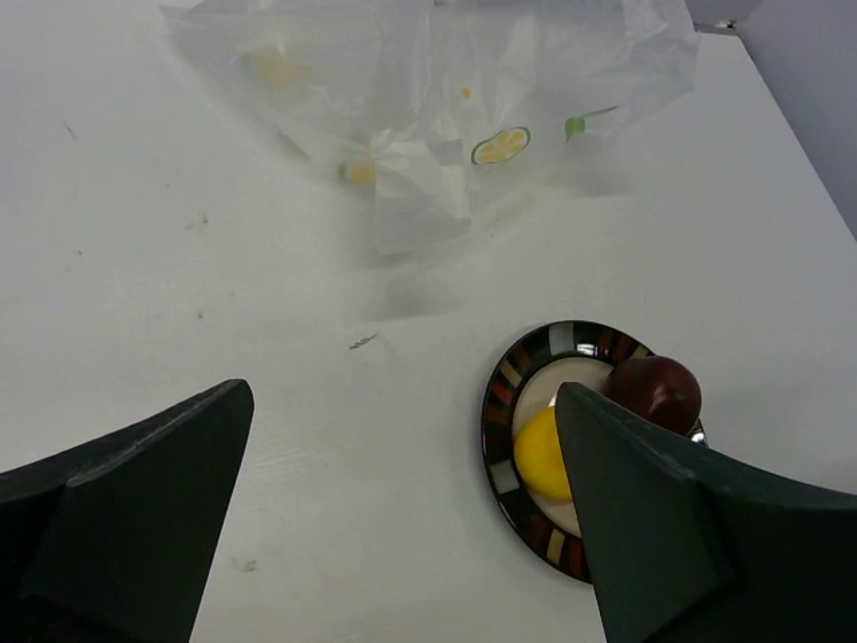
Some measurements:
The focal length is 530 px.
Q1. i need the depth for the yellow fruit @ [540, 462]
A) 768 mm
B) 2809 mm
C) 1469 mm
D) 402 mm
A1. D) 402 mm

Q2. Please tell me the depth of the plate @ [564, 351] as seen from the camera.
A) 475 mm
B) 718 mm
C) 208 mm
D) 315 mm
A2. A) 475 mm

Q3. In order to align with the plate, should the arm translate left or right?
A) right
B) left
A3. A) right

Q4. From the jaws, how far left or right is the yellow fruit @ [540, 462]?
A) 95 mm to the right
B) 95 mm to the left
A4. A) 95 mm to the right

